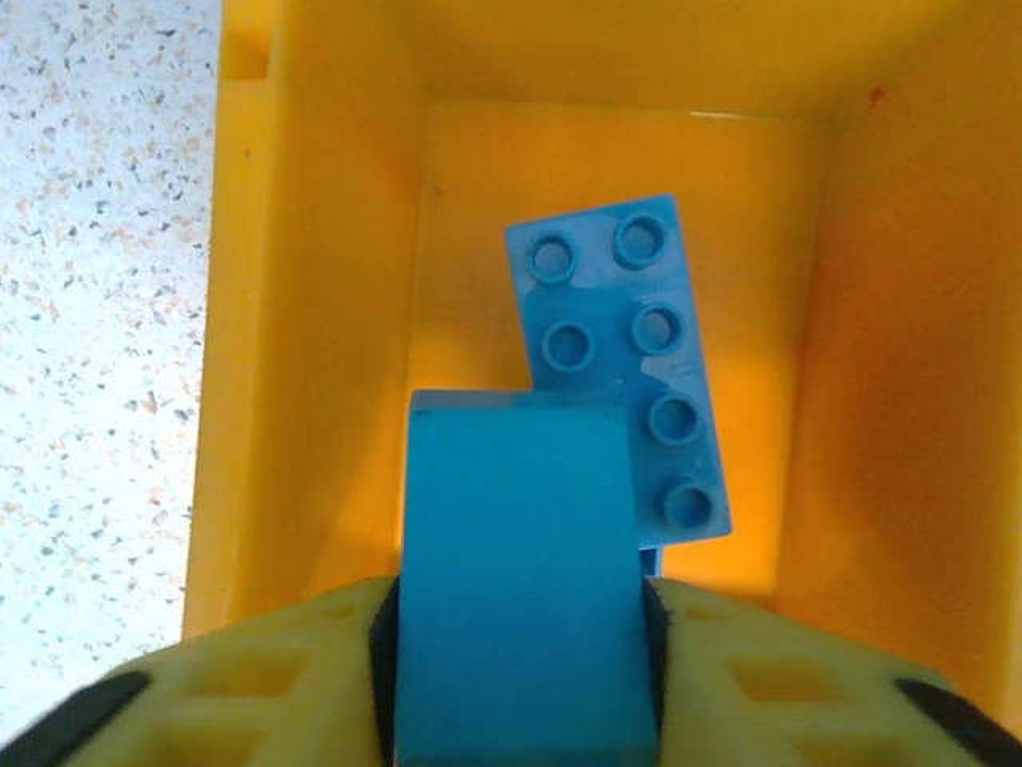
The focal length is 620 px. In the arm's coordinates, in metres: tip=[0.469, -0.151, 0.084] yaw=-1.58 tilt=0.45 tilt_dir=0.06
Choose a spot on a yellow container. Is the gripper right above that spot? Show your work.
Yellow container: at (832, 143)
Going straight down, the gripper lands at: (519, 611)
Offset right in the image ≈ 0.069 m
Offset up in the image ≈ 0.089 m
Image right, in the arm's axes = (cos(yaw), sin(yaw)) = (cos(-1.58), sin(-1.58)) = (-0.009, -1.000)
Image up, in the arm's axes = (-sin(yaw), cos(yaw)) = (1.000, -0.009)
Move = offset right · image right + offset up · image up = 0.069 · (-0.009, -1.000) + 0.089 · (1.000, -0.009) = (0.088, -0.070) m
Target = tip + move = (0.469, -0.151) + (0.088, -0.070) = (0.557, -0.221) m
Distance to move = √(0.088² + (-0.070)²) = 0.112 m
Lined up (within 0.02 m)? 0.112 ≥ 0.02, so no
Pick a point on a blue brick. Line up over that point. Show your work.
Blue brick: at (601, 275)
Going straight down, the gripper lands at: (519, 611)
Offset right in the image ≈ 0.014 m
Offset up in the image ≈ 0.053 m
Image right, in the arm's axes = (cos(yaw), sin(yaw)) = (cos(-1.58), sin(-1.58)) = (-0.009, -1.000)
Image up, in the arm's axes = (-sin(yaw), cos(yaw)) = (1.000, -0.009)
Move = offset right · image right + offset up · image up = 0.014 · (-0.009, -1.000) + 0.053 · (1.000, -0.009) = (0.053, -0.014) m
Target = tip + move = (0.469, -0.151) + (0.053, -0.014) = (0.522, -0.165) m
Distance to move = √(0.053² + (-0.014)²) = 0.055 m
Lined up already (within 0.02 m)? 0.055 ≥ 0.02, so no
